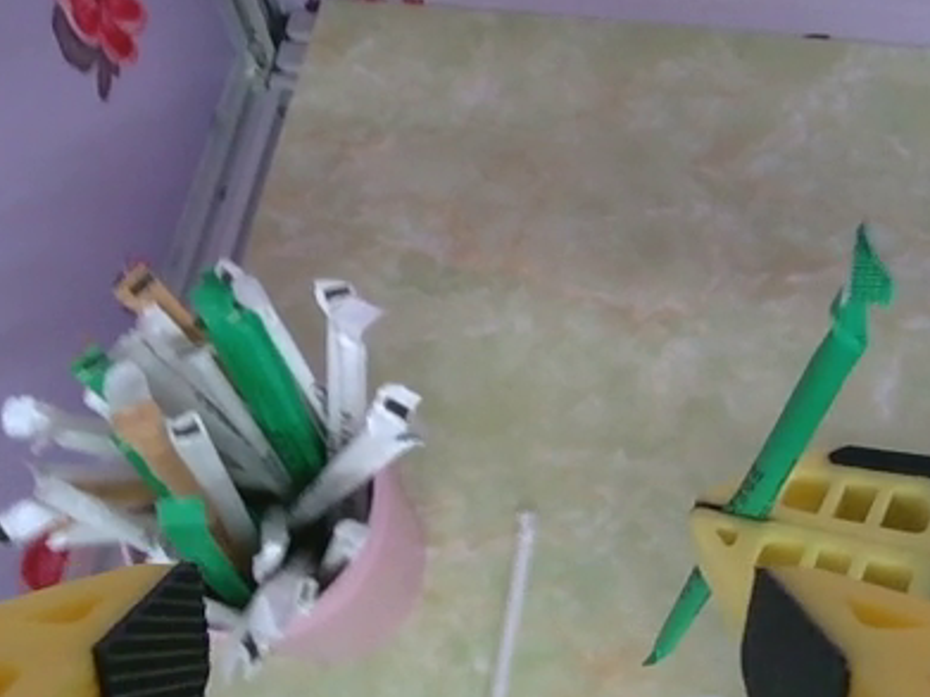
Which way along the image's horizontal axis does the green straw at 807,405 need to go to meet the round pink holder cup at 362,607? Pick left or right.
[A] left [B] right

[A]

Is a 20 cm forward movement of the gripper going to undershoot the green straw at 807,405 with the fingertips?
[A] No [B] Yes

[A]

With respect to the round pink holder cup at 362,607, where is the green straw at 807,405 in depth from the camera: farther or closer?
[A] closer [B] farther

[A]

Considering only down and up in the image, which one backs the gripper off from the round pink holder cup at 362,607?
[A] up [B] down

[A]

